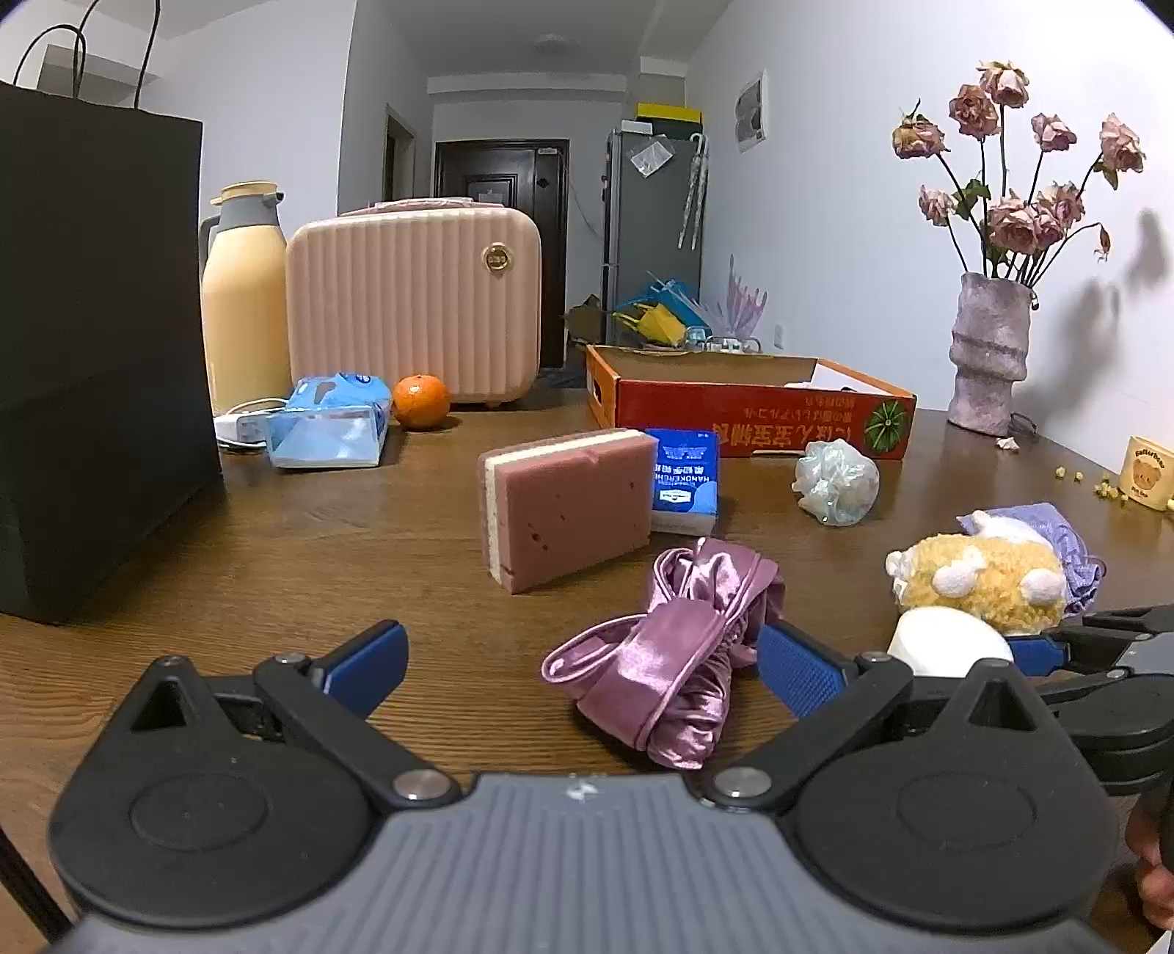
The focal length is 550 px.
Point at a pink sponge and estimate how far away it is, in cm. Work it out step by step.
Location: (566, 507)
Opposite edges: (560, 436), (583, 570)
Span in pixels = sqrt((583 - 560)^2 + (570 - 436)^2) = 136 px
True span: about 7.7 cm
Depth = focal length * true span / span in pixels = 550 * 7.7 / 136 = 31.1 cm
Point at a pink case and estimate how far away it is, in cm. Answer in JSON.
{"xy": [412, 301], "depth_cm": 57.3}
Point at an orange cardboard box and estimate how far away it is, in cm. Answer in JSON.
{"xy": [749, 412], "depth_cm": 48.5}
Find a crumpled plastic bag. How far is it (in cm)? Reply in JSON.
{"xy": [837, 481], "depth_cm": 36.2}
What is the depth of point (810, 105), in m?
1.482
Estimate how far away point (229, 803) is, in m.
0.047
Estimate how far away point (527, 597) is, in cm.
28.5
